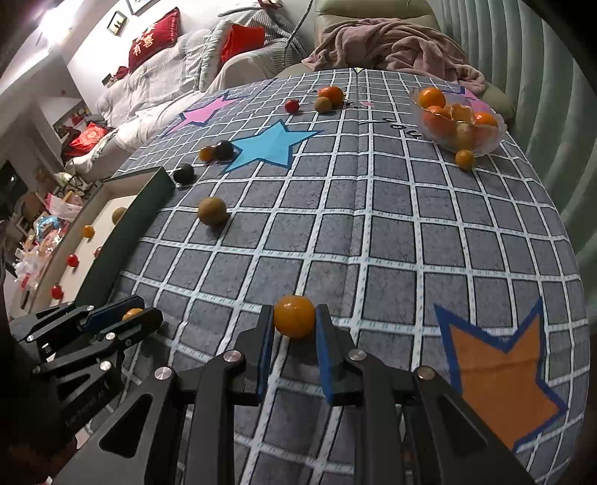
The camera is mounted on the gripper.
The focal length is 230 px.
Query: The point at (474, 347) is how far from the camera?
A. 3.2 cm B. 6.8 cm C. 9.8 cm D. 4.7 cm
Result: C.
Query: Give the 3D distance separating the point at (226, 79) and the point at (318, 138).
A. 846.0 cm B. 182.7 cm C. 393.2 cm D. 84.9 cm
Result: D.
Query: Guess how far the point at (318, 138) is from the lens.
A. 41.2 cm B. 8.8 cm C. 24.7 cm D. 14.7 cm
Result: C.
